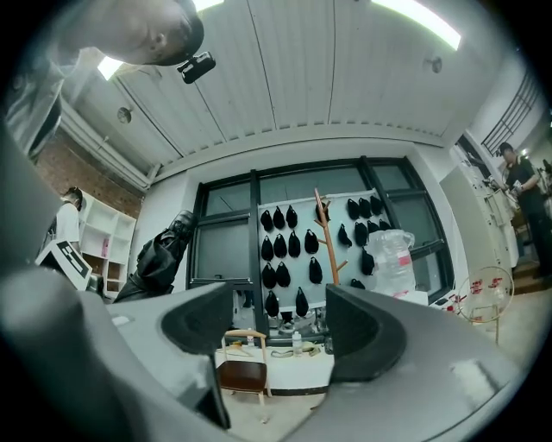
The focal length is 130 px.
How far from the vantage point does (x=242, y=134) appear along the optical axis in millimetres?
1543

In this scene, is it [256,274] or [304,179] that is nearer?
[256,274]

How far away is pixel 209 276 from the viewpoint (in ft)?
4.604

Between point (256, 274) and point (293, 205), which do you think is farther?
point (293, 205)

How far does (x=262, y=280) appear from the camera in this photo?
51.02 inches

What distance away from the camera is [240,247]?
57.72 inches

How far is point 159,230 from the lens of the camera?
4.578 ft

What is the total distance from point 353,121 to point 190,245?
9.174 feet

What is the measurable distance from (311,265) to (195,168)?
205.5 centimetres

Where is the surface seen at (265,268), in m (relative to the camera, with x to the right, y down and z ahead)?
(-0.115, 0.508, 1.323)

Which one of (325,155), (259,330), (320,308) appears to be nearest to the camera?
(259,330)

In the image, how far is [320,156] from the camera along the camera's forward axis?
5.557 feet

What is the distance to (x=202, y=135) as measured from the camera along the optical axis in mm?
1436

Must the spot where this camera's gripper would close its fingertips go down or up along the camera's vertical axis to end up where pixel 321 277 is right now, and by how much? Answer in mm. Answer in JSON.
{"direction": "down", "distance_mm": 525}

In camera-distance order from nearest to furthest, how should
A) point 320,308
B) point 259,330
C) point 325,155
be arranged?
point 259,330 < point 320,308 < point 325,155

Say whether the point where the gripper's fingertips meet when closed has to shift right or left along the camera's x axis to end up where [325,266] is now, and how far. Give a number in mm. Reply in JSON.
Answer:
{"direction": "right", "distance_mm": 536}

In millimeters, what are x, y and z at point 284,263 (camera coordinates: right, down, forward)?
(87, 467, 1373)

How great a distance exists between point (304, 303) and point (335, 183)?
1575 mm

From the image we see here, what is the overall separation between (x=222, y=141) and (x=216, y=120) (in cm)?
32.3

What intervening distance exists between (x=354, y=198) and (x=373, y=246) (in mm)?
885

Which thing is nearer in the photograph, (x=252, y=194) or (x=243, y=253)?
(x=243, y=253)

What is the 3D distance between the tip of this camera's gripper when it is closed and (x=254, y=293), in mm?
1320

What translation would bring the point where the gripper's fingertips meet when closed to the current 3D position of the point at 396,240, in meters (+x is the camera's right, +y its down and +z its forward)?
(0.807, 0.078, 0.574)

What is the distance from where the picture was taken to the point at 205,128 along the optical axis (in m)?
1.357

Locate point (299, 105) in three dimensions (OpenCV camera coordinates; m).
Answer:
(0.280, -1.368, 1.239)

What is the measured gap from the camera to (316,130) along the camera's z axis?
1.496 m

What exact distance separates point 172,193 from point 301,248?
1947 mm
